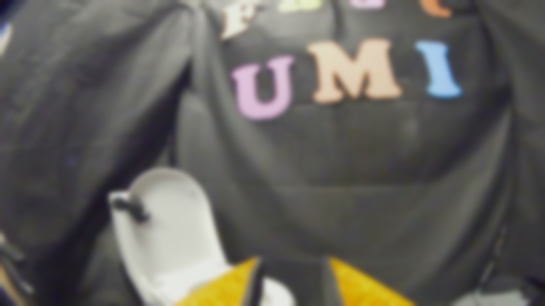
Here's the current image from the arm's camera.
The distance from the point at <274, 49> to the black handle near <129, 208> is ninety centimetres.
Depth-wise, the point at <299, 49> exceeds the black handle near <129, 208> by thirty-one centimetres.
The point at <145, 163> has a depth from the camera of ninety-three centimetres.
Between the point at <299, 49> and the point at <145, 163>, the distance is eighty-eight centimetres.
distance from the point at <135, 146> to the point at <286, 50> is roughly eighty centimetres
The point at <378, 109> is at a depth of seventy-six centimetres.
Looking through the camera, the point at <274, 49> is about ninety-two centimetres away.
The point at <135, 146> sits eighty-seven centimetres from the camera.
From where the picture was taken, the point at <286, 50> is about ninety centimetres away.
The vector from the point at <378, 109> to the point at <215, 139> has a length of seventy centimetres.
